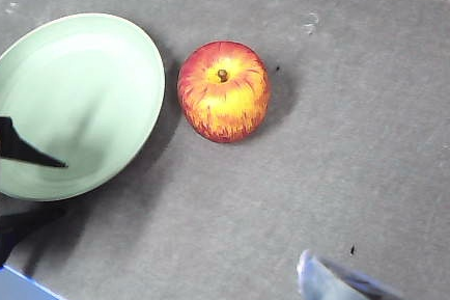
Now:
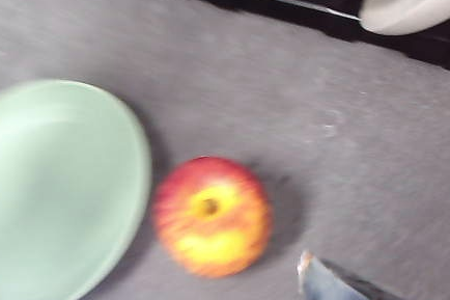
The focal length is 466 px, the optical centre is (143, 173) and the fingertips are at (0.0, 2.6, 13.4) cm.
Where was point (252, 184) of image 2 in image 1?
[253, 55]
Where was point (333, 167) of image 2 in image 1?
[314, 54]
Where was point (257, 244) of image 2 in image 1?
[262, 101]
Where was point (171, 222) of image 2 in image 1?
[192, 90]
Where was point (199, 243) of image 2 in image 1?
[215, 101]
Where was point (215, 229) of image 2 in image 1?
[227, 89]
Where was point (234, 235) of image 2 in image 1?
[243, 91]
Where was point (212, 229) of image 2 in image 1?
[224, 89]
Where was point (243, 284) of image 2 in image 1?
[251, 148]
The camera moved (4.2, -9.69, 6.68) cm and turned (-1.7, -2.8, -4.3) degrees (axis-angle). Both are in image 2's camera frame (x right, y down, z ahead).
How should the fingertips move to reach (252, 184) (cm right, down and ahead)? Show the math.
Match in image 1: (253, 55)
Lens distortion: small
Without the rotation = (253, 55) rotated by (1.7, 2.8, 4.3) degrees = (288, 48)
Shift in y = 48 - 184 = -136 px
Pixels from centre = 48 - 173 = -125 px
Depth = (focal length · move down - pixels from centre · move ahead) / shift = (466 · (-9.69) - (-125) · 6.68) / (-136) = (-4515.54 - (-835)) / (-136) = -3680.54 / (-136) = 27.1 cm
Right of the camera = (x - centre x) · depth / focal length = (252 - 143) · 27.1 / 466 = 6.3 cm
Down from the camera = (y - centre y) · depth / focal length = (184 - 173) · 27.1 / 466 = 0.6 cm
Offset = (right, down, depth) - fingertips = (6.3, 0.6, 27.1) - (0.0, 2.6, 13.4) = (6.3, -2.0, 13.7) cm
Between the fingers? no
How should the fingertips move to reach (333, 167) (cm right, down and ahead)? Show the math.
Match in image 1: (314, 54)
Lens distortion: small
Without the rotation = (314, 54) rotated by (1.7, 2.8, 4.3) degrees = (351, 51)
Shift in y = 51 - 167 = -116 px
Pixels from centre = 51 - 173 = -122 px
Depth = (focal length · move down - pixels from centre · move ahead) / shift = (466 · (-9.69) - (-122) · 6.68) / (-116) = (-4515.54 - (-814.96)) / (-116) = -3700.58 / (-116) = 31.9 cm
Right of the camera = (x - centre x) · depth / focal length = (333 - 143) · 31.9 / 466 = 13.0 cm
Down from the camera = (y - centre y) · depth / focal length = (167 - 173) · 31.9 / 466 = -0.4 cm
Offset = (right, down, depth) - fingertips = (13.0, -0.4, 31.9) - (0.0, 2.6, 13.4) = (13.0, -3.0, 18.5) cm
Between the fingers? no
